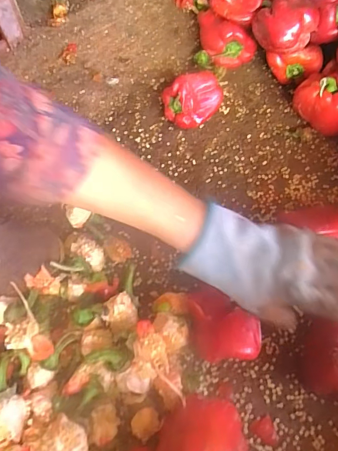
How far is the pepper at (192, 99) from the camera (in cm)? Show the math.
Endpoints: (161, 98), (223, 98)
Actual size ≈ 8.3 cm
Size in pixels = 223 - 161 = 62 px
Focal length ≈ 390 px
Distance = focal length * actual size / size in pixels = 390 * 8.3 / 62 = 52.2 cm
